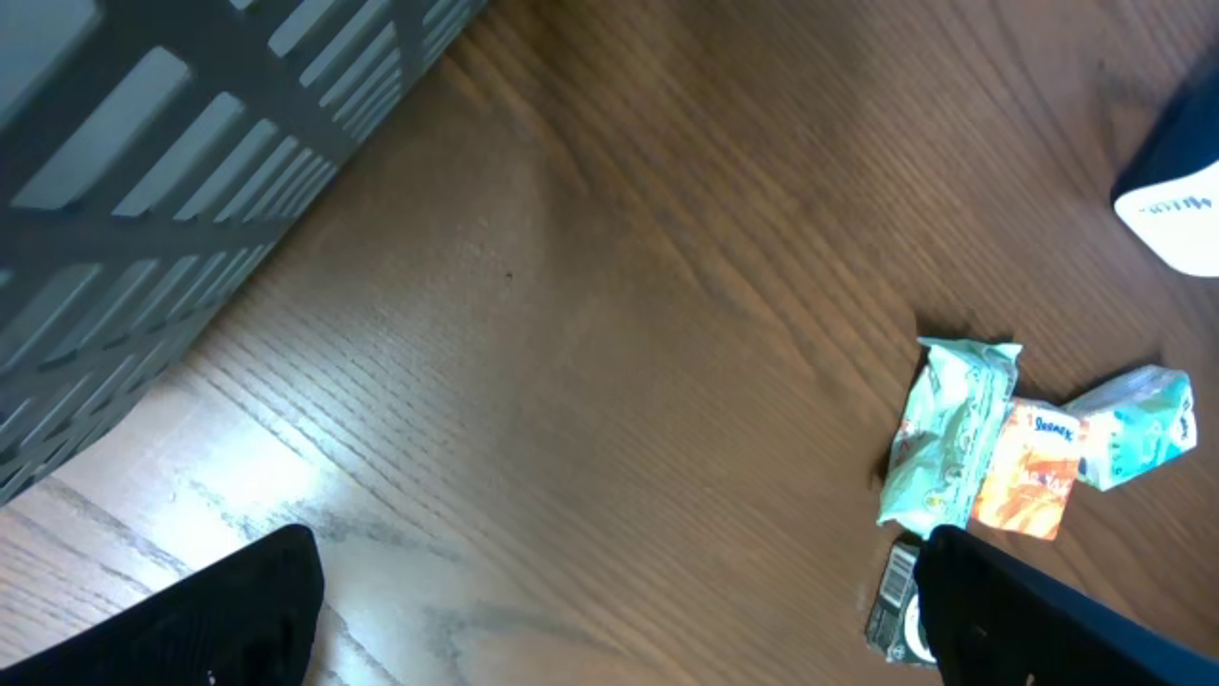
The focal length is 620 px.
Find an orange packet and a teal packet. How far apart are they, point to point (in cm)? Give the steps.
Orange packet: pixel (1035, 460), depth ≈ 34.9 cm
Teal packet: pixel (959, 401), depth ≈ 33.0 cm
Difference in the image plane ≈ 6.5 cm
Depth difference = 34.9 - 33.0 = 1.9 cm
Straight-line distance = √(difference in the image plane² + depth difference²) = √(6.5² + 1.9²) = 6.8 cm
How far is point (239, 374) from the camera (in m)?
0.274
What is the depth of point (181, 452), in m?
0.273
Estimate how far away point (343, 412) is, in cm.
28.7
